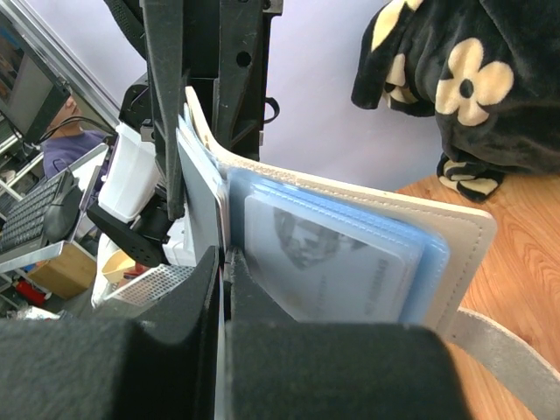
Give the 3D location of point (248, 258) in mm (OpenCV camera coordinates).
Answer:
(-13, 19, 145)

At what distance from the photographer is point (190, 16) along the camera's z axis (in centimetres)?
18.9

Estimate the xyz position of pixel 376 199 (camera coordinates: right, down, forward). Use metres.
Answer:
(0.029, -0.003, 0.116)

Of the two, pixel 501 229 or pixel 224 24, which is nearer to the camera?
pixel 224 24

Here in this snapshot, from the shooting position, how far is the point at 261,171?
0.128 meters

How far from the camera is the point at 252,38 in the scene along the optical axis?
18.8 centimetres

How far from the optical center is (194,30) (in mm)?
192

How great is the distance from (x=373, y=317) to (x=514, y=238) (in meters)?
0.477

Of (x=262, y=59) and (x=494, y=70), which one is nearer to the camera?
(x=262, y=59)

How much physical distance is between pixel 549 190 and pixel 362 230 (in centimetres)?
54.4

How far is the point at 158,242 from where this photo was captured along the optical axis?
0.496 m

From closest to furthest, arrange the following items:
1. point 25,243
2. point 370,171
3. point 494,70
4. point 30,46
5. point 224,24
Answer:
point 224,24, point 494,70, point 30,46, point 25,243, point 370,171

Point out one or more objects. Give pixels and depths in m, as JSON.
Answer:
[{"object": "beige cover", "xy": [471, 232], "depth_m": 0.109}, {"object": "thin grey-white credit card", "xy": [202, 197], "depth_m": 0.148}]

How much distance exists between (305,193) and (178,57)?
10.9cm

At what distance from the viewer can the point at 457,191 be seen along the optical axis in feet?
2.059

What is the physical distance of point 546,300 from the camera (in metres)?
0.442

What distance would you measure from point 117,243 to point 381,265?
458 millimetres

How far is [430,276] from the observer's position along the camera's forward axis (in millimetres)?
111
